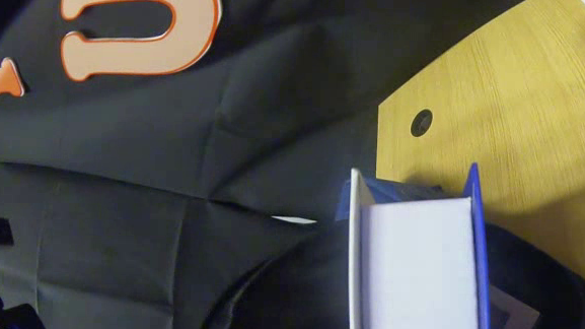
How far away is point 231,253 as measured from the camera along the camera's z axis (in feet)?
2.57

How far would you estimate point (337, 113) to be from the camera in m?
0.67

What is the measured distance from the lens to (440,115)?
47.9cm

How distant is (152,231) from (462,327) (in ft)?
2.60

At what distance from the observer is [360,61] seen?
53.4 centimetres

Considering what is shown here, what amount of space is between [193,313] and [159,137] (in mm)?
479

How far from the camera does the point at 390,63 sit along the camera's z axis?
0.54 meters

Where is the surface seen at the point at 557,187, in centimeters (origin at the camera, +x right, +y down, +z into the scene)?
(26.1, 1.3, 25.1)

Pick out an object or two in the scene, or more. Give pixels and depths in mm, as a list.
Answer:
- pale wooden table (572,156): 242 mm

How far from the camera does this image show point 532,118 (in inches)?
12.03

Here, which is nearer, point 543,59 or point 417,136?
point 543,59

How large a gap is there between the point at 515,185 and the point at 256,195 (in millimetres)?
611

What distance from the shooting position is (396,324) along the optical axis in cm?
8.5

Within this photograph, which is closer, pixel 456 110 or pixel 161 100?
pixel 456 110

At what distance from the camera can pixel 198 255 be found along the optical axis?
765mm

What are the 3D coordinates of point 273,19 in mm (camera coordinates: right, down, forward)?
(-47, -236, 436)

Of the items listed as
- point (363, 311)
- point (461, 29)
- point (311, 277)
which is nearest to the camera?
point (363, 311)

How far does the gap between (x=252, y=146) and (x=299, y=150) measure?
105mm
